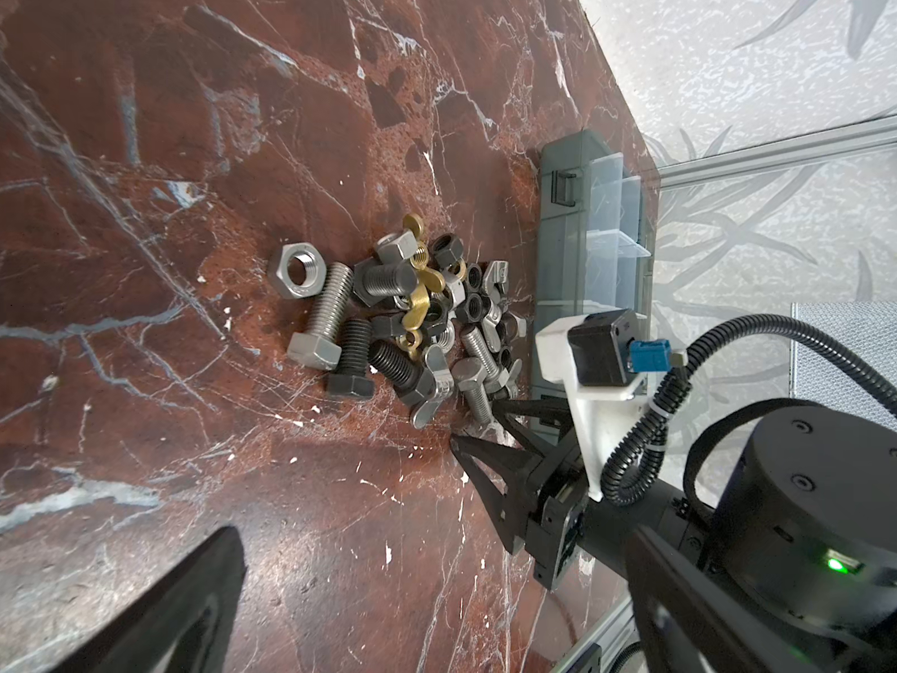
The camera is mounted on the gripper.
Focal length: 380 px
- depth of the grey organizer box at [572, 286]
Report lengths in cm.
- Approx. 34.5 cm.
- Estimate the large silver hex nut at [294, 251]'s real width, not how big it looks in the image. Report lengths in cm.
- Approx. 2.7 cm.
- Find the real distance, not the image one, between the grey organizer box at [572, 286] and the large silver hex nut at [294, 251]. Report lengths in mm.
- Approx. 254 mm.
